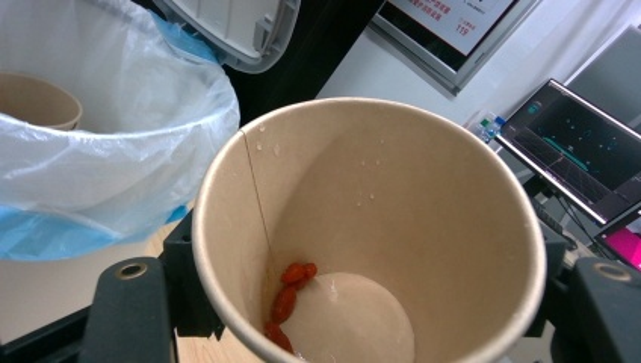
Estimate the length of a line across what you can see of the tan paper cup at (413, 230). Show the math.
True size ≈ 7.1 cm
Endpoints: (194, 230), (538, 230)
Apparent size = 538 − 194 = 344 px
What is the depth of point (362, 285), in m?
0.146
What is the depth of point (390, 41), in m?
1.492
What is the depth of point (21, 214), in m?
0.159
